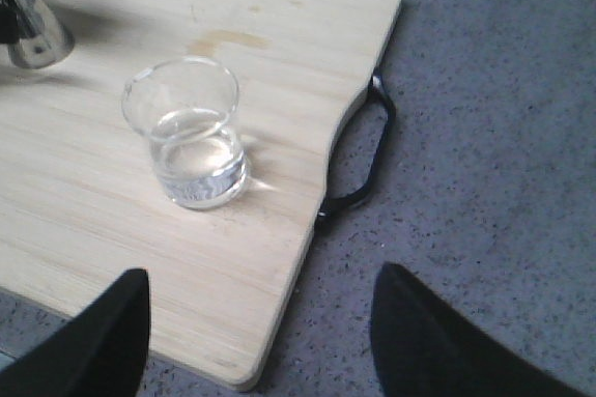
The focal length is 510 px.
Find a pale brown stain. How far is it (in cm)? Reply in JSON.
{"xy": [205, 46], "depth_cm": 31.8}
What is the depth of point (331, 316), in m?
0.23
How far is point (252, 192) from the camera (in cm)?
25.2
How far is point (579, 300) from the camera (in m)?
0.23
